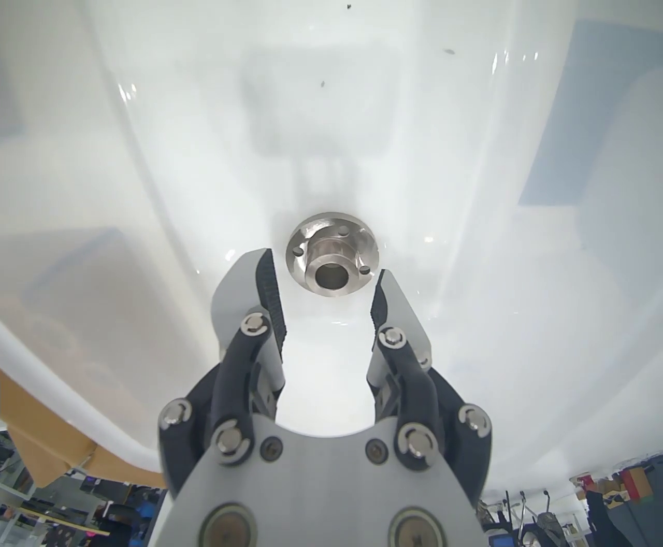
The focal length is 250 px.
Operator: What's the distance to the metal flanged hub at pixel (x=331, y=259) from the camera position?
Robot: The depth of the metal flanged hub at pixel (x=331, y=259) is 12.9 centimetres.
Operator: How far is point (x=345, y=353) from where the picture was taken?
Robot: Point (x=345, y=353) is at a depth of 21.1 centimetres.
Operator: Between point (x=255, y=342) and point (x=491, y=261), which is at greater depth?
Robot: Of point (x=255, y=342) and point (x=491, y=261), the more distant from the viewpoint is point (x=491, y=261).
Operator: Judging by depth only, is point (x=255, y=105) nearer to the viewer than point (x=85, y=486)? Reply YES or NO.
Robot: YES
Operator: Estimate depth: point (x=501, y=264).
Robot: From the lens, point (x=501, y=264) is about 15.4 centimetres away.
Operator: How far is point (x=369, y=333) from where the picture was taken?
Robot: The photo places point (x=369, y=333) at a depth of 19.4 centimetres.
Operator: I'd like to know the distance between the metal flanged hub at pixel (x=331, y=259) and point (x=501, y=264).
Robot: A straight line from the metal flanged hub at pixel (x=331, y=259) to point (x=501, y=264) would be 11.1 centimetres long.
